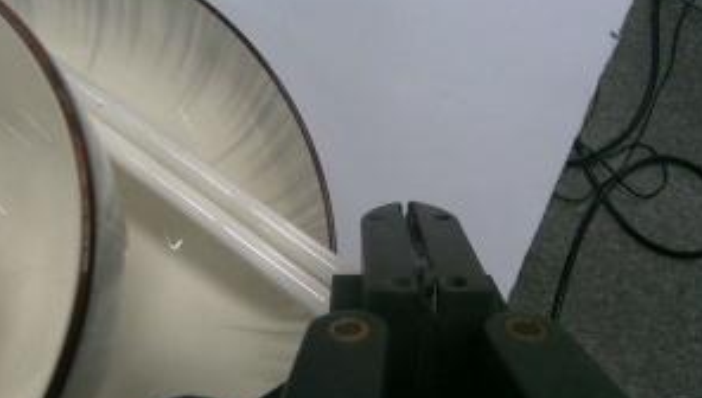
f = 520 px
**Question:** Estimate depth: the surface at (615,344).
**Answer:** 33.0 inches.

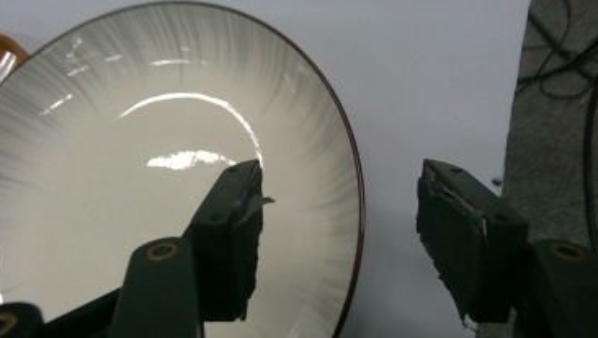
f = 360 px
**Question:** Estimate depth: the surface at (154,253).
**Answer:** 2.8 inches.

